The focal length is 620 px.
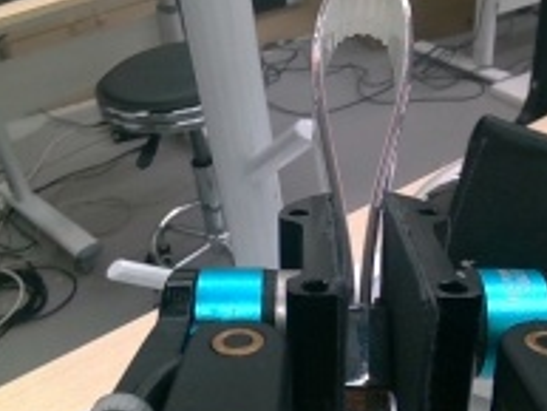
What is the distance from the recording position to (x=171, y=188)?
1.842 metres

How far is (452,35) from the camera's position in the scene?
8.957 ft

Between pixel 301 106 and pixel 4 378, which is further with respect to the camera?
pixel 301 106

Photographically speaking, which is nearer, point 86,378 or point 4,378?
point 86,378

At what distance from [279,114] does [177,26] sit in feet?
1.561

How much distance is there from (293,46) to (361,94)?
598mm

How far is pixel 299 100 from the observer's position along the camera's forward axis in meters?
2.242

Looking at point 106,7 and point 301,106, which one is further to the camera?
point 301,106

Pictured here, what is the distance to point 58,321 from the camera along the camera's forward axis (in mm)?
1409

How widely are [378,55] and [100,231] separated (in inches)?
55.25

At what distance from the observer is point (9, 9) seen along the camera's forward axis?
48.02 inches

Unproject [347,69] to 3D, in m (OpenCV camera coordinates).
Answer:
(0.294, -0.535, 2.458)

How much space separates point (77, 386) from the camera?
400mm

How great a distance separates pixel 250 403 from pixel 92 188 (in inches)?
75.37

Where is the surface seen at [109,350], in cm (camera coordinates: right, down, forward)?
(-11.3, 10.0, 42.6)

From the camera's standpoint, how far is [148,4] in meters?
1.812

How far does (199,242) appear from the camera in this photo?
4.964 ft
